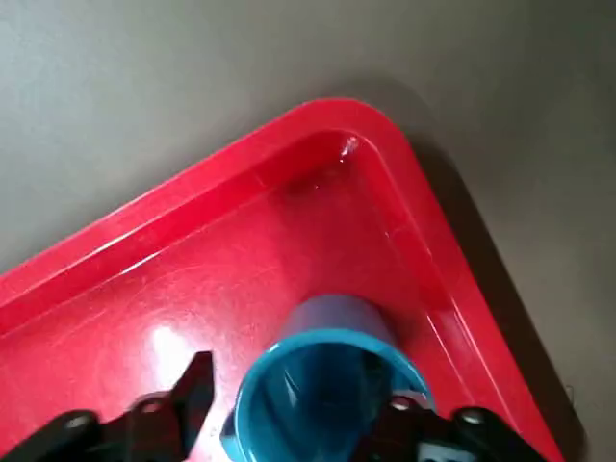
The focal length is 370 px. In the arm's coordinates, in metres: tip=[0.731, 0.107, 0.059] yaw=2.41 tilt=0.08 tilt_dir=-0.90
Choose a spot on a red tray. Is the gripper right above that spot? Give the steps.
Red tray: at (317, 115)
Spot straight below the gripper: (301, 321)
Offset right in the image ≈ 0.012 m
Offset up in the image ≈ 0.105 m
Image right, in the arm's axes = (cos(yaw), sin(yaw)) = (cos(2.41), sin(2.41)) = (-0.744, 0.668)
Image up, in the arm's axes = (-sin(yaw), cos(yaw)) = (-0.668, -0.744)
Move = offset right × image right + offset up × image up = 0.012 × (-0.744, 0.668) + 0.105 × (-0.668, -0.744) = (-0.079, -0.070) m
Target = tip + move = (0.731, 0.107) + (-0.079, -0.070) = (0.652, 0.037) m
Length of the move = √((-0.079)² + (-0.070)²) = 0.106 m
Lined up (within 0.02 m)? 0.106 ≥ 0.02, so no
